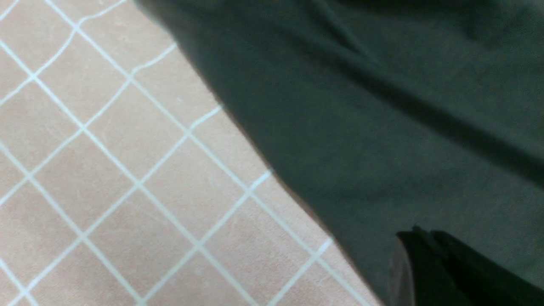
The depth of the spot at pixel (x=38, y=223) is 8.2 inches.
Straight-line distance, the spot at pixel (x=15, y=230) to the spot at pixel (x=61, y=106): 2.9 inches.
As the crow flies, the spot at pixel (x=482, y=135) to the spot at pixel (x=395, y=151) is 1.9 inches.
